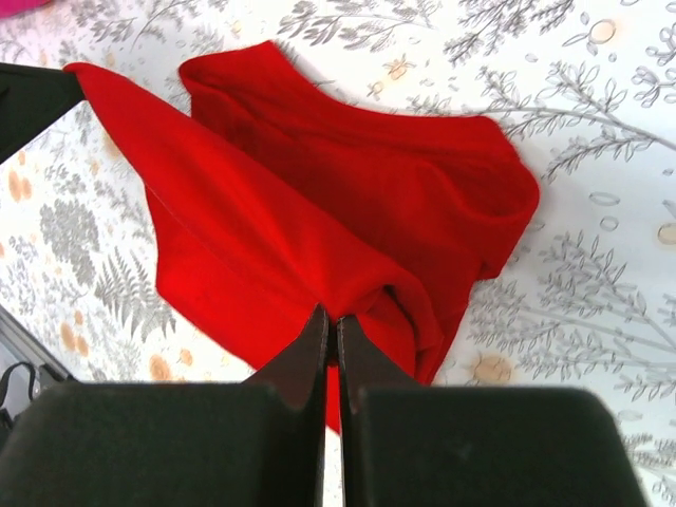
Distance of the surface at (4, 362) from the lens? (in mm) 724 mm
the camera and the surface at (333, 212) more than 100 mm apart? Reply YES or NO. YES
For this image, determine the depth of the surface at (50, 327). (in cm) 57.9 cm
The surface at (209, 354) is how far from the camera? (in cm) 37.2 cm
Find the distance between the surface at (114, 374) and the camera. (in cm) 48.9 cm
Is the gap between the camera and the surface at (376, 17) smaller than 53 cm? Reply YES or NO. YES
